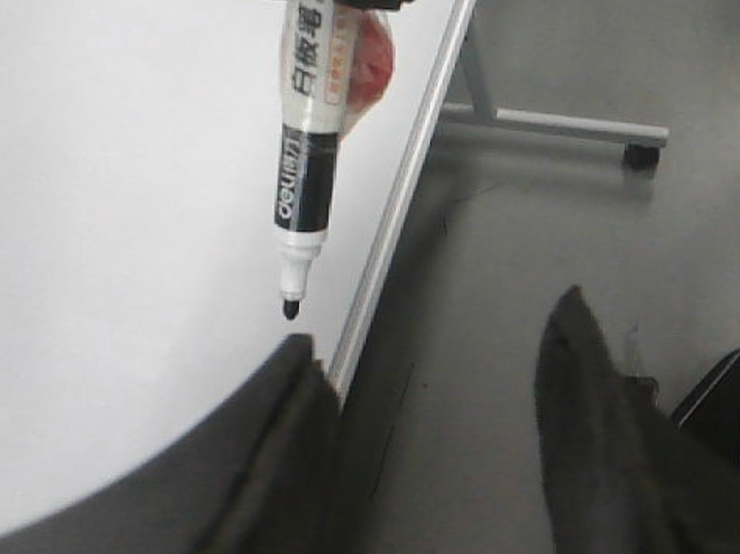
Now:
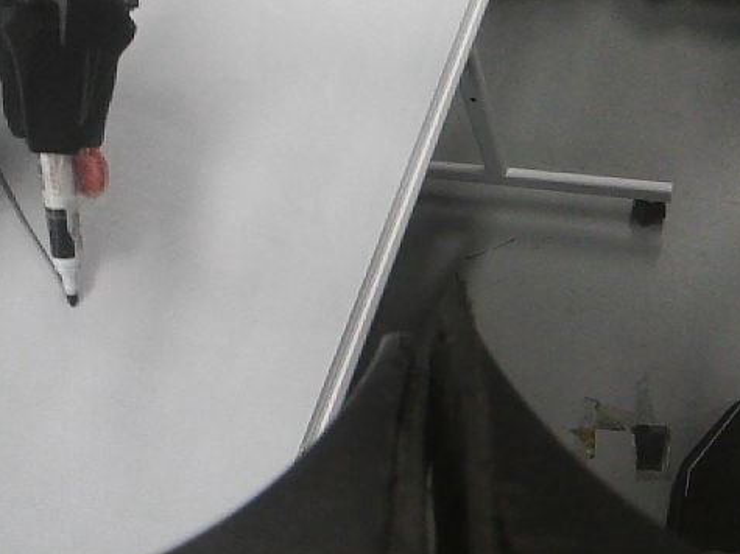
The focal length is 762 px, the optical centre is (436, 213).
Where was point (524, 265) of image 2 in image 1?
[512, 210]
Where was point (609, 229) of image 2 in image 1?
[600, 174]
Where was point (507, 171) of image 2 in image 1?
[497, 113]
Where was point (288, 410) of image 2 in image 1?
hidden
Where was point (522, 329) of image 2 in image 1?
[510, 277]
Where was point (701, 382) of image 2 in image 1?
[691, 332]
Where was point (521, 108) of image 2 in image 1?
[510, 42]
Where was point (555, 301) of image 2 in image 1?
[544, 248]
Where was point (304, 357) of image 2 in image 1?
hidden
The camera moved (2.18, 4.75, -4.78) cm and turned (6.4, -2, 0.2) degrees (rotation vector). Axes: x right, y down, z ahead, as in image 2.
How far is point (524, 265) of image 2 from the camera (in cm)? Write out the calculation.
In image 1: (512, 210)
Lens distortion: small
Corrected for the turn = (512, 210) rotated by (-6.4, 2, -0.2) degrees = (540, 295)
Disparity in y = 295 - 265 = 30 px
Pixels from centre = 295 - 213 = 82 px
Depth = (focal length · move down - pixels from centre · move ahead) / disparity = (762 · 4.75 - 82 · (-4.78)) / 30 = (3619.5 - (-391.96)) / 30 = 4011.46 / 30 = 133.7 cm
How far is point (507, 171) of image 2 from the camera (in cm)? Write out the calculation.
In image 1: (497, 113)
Lens distortion: small
Corrected for the turn = (497, 113) rotated by (-6.4, 2, -0.2) degrees = (523, 198)
Disparity in y = 198 - 171 = 27 px
Pixels from centre = 198 - 213 = -15 px
Depth = (focal length · move down - pixels from centre · move ahead) / disparity = (762 · 4.75 - (-15) · (-4.78)) / 27 = (3619.5 - 71.7) / 27 = 3547.8 / 27 = 131.4 cm
